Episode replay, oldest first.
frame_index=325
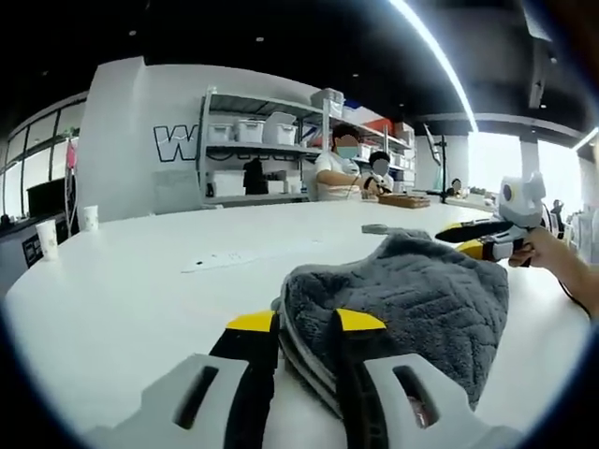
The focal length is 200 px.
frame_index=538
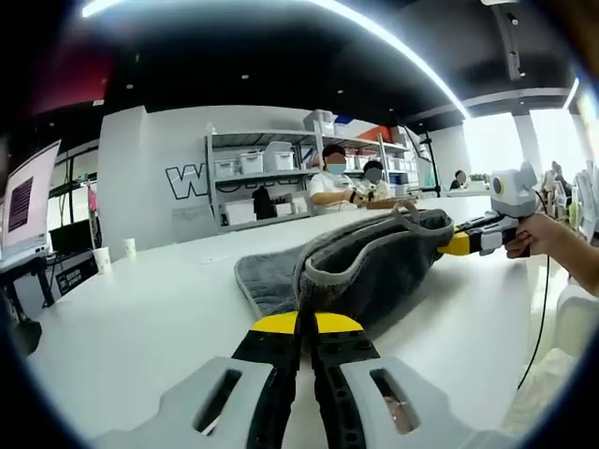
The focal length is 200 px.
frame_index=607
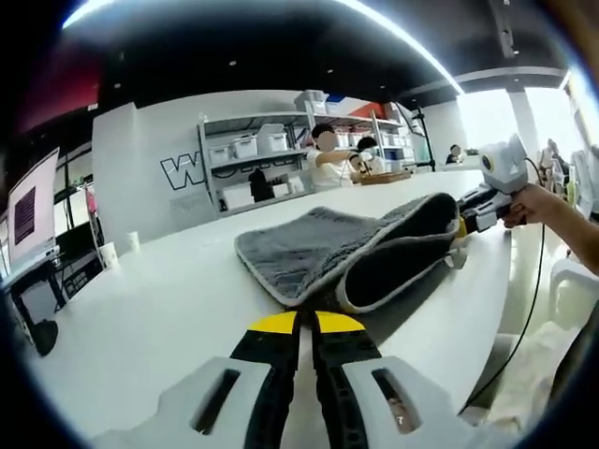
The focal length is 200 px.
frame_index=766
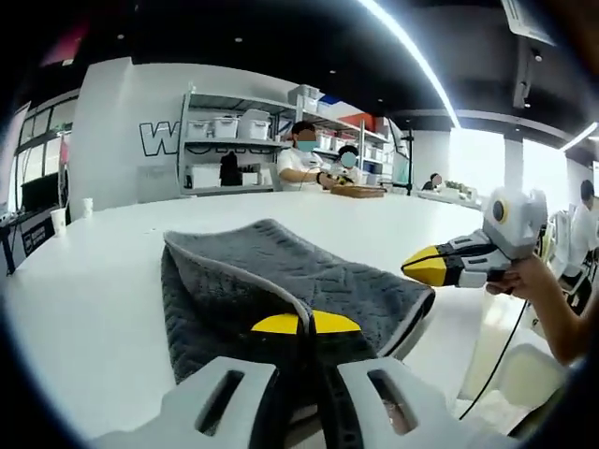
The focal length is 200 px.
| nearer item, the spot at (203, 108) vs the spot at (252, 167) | the spot at (203, 108) |
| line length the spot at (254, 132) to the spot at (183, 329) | 235.4 centimeters |
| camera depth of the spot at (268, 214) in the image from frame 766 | 62.9 centimeters |
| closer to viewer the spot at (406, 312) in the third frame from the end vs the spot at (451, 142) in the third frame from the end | the spot at (406, 312) in the third frame from the end |
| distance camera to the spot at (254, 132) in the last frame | 211.5 centimeters |
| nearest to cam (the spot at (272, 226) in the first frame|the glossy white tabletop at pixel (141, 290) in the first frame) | the glossy white tabletop at pixel (141, 290) in the first frame |
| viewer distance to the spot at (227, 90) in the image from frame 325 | 207.8 centimeters |
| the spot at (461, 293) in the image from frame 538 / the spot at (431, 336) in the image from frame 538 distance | 8.5 centimeters |
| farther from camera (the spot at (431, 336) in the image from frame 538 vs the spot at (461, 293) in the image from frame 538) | the spot at (461, 293) in the image from frame 538 |
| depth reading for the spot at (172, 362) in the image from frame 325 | 9.4 centimeters |
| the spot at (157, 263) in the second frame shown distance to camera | 50.8 centimeters |
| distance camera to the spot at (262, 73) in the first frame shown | 230.2 centimeters |
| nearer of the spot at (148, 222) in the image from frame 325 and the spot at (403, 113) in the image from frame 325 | the spot at (148, 222) in the image from frame 325 |
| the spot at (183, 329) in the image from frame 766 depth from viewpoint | 13.0 centimeters |
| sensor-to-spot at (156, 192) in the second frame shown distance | 206.4 centimeters |
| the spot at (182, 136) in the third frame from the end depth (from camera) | 223.2 centimeters |
